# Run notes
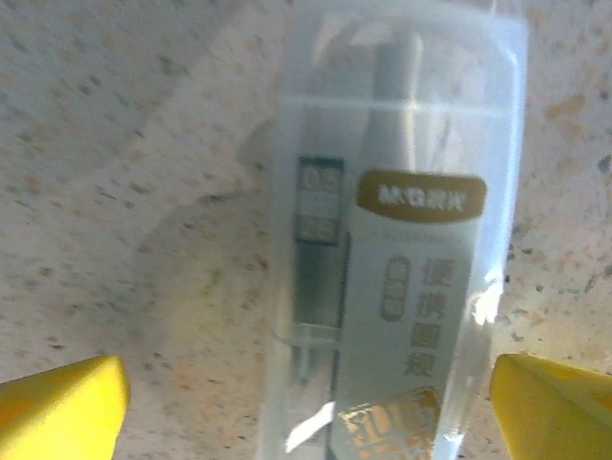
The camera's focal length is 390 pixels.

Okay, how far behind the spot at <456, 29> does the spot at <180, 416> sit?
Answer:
1.5 in
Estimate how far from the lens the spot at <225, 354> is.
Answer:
4.0 in
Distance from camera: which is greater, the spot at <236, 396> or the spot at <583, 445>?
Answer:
The spot at <236, 396>
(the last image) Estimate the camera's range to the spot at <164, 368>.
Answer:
4.1 in
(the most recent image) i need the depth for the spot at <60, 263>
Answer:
3.8 in
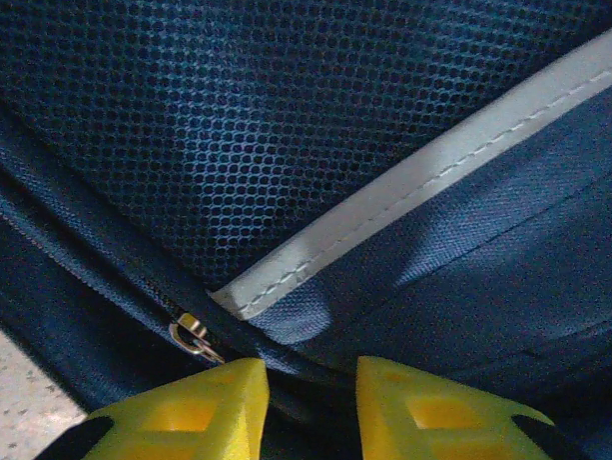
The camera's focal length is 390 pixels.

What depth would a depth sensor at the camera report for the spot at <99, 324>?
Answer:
3.9 in
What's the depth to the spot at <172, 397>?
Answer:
2.8 in
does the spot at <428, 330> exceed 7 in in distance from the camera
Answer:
No
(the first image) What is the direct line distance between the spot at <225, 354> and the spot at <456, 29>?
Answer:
3.5 in
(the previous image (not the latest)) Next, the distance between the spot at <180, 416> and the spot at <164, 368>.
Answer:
0.6 in
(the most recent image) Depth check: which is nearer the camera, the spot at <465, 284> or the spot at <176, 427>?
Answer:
The spot at <176, 427>
